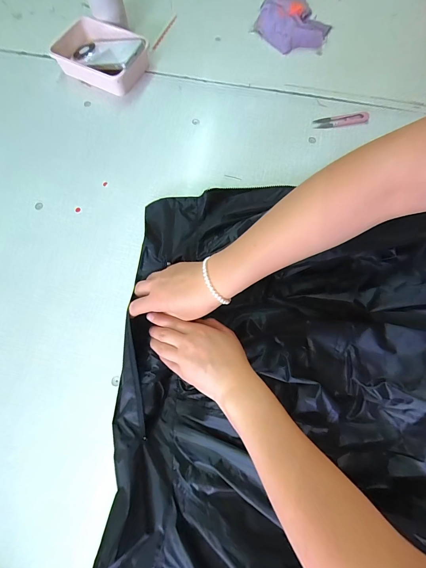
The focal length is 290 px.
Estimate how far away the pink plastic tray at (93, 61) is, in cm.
58.0
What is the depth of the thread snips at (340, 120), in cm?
54.2
